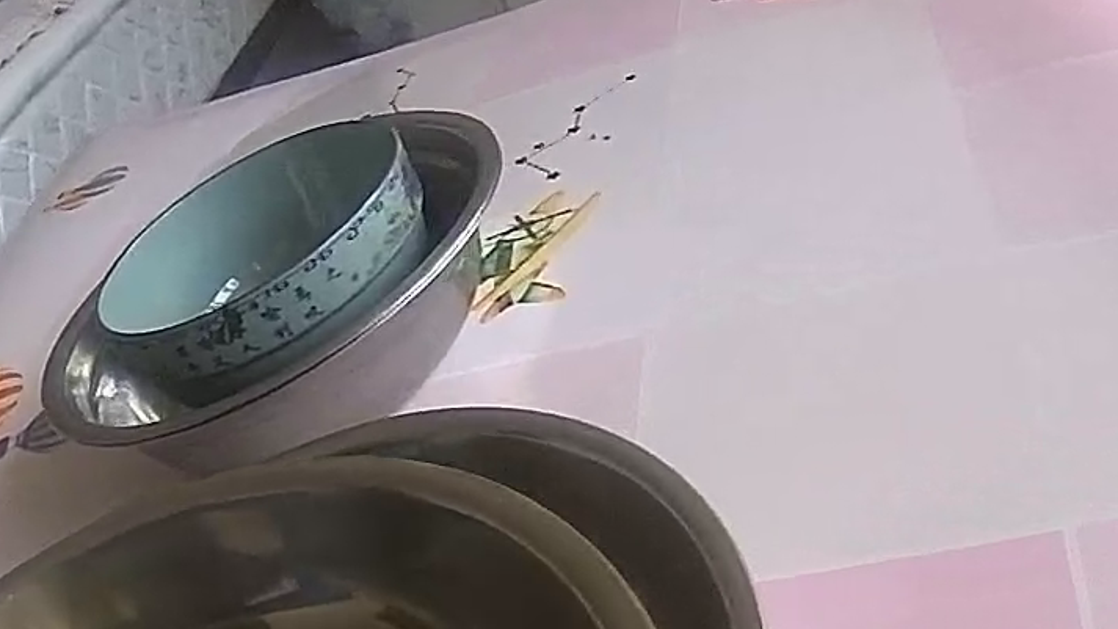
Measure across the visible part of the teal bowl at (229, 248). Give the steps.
Physical span ≈ 10.5 cm
Edge pixels: (116, 349), (415, 167)
Span in pixels = √((415 − 116)² + (349 − 167)²) = 350 px
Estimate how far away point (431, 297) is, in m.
0.329
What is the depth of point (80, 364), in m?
0.371
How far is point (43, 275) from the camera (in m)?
0.558
